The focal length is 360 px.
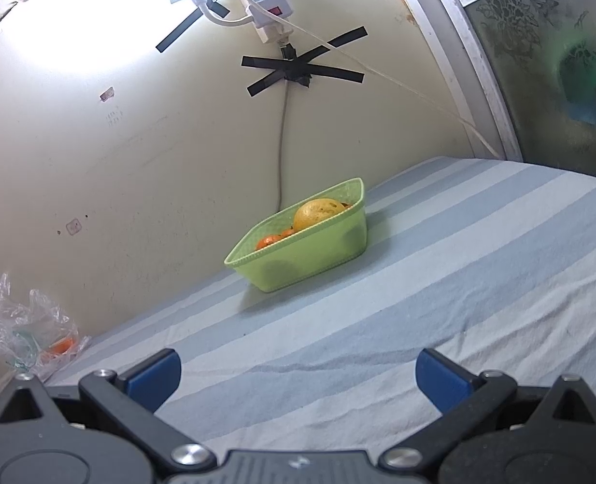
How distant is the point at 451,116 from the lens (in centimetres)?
60.5

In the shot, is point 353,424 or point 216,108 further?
point 216,108

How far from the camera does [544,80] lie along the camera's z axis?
15.77 inches

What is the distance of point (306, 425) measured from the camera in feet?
0.640

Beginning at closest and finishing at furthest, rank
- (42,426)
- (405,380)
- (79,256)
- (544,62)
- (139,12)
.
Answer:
1. (42,426)
2. (405,380)
3. (544,62)
4. (139,12)
5. (79,256)

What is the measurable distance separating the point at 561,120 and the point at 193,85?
0.595 meters

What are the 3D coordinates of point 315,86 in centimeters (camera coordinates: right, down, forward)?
(3.0, -26.7, 57.5)

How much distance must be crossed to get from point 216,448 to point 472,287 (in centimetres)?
20.7

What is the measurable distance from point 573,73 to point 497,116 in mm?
213

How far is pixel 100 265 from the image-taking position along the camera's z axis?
0.626 m

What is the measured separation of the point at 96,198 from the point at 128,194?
69 mm

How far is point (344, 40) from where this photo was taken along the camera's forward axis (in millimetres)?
555

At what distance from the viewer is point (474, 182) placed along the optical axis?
1.298 feet

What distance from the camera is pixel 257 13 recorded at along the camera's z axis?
0.468 metres

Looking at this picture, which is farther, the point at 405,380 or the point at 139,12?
the point at 139,12

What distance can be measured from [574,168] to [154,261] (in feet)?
2.452

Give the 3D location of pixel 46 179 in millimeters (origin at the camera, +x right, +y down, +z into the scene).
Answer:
(-489, -131, 570)

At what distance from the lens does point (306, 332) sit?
0.944 feet

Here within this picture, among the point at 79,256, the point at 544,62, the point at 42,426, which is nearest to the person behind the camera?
the point at 42,426

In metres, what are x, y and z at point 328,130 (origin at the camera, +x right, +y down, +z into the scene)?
(0.051, -0.193, 0.598)

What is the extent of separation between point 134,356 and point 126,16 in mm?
580

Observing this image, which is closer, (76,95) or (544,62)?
(544,62)

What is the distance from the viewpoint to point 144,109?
56.0cm
